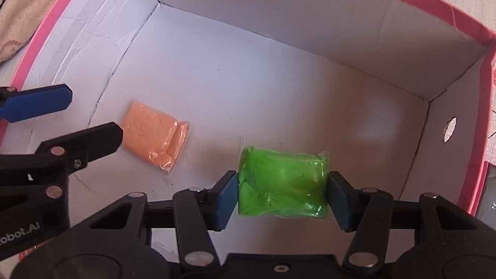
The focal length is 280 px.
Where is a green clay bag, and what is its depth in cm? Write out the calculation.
Position in the image: (285, 185)
Endpoints: (281, 216), (284, 152)
Apparent size = √((284 − 281)² + (216 − 152)²) = 64 px
True size ≈ 3.3 cm
Depth = focal length × true size / apparent size = 280 × 3.3 / 64 = 14.4 cm
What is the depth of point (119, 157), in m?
0.22
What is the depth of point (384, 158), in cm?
19.9
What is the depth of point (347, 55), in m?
0.20
